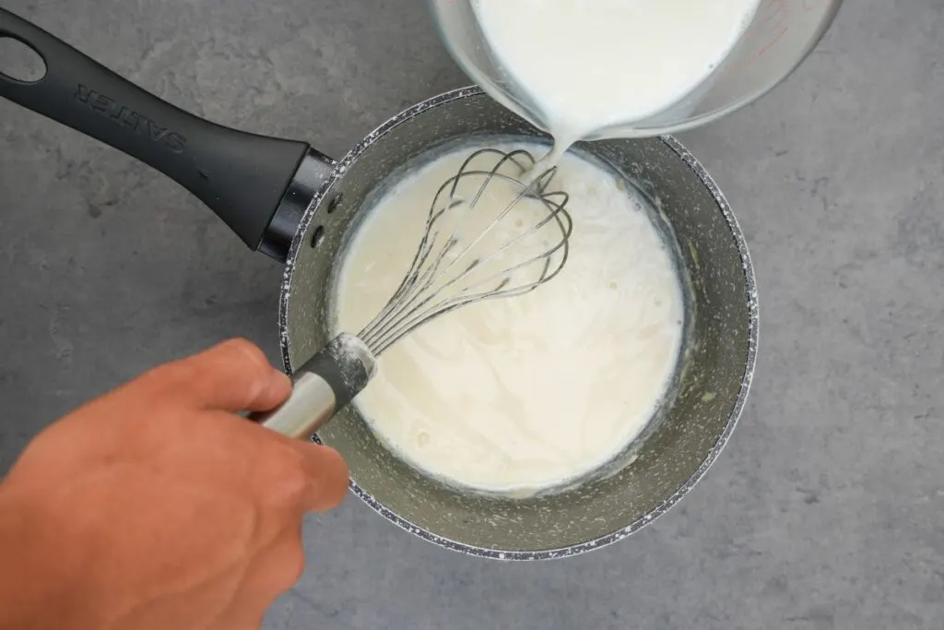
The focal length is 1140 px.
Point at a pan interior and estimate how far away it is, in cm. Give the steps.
Position in the image: (661, 438)
Edge pixels: (313, 208), (717, 445)
Span in pixels = √((717 − 313)² + (445 − 208)²) = 468 px
Actual span ≈ 17.6 cm
Depth = focal length × actual span ÷ span in pixels = 1140 × 17.6 ÷ 468 = 42.9 cm
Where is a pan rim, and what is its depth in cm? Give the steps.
Position in the image: (599, 540)
Edge pixels: (301, 219), (720, 453)
Span in pixels = √((720 − 301)² + (453 − 219)²) = 480 px
Actual span ≈ 16.5 cm
Depth = focal length × actual span ÷ span in pixels = 1140 × 16.5 ÷ 480 = 39.2 cm
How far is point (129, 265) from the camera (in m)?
0.458
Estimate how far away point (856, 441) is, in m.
0.471
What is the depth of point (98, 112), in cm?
37.5
